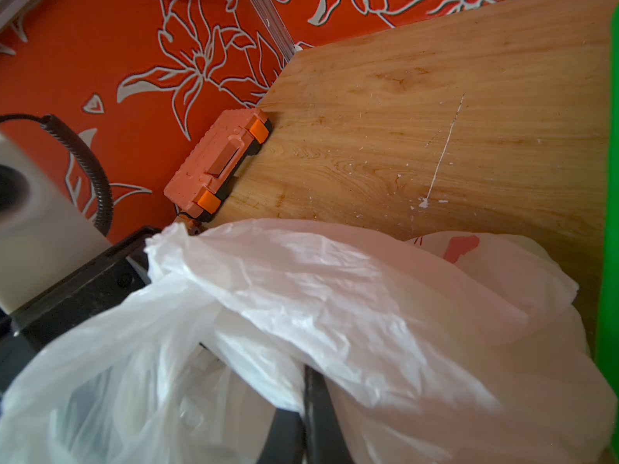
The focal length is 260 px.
the point at [374, 148] depth from viewpoint: 40.9 centimetres.
the point at [201, 117] distance from lens: 69.8 centimetres.
camera distance difference the point at [100, 135] vs the point at [606, 93]: 29.7 centimetres.
camera range to the point at [322, 212]: 40.5 centimetres.
the point at [455, 205] distance from the point at [201, 117]: 66.1 centimetres.
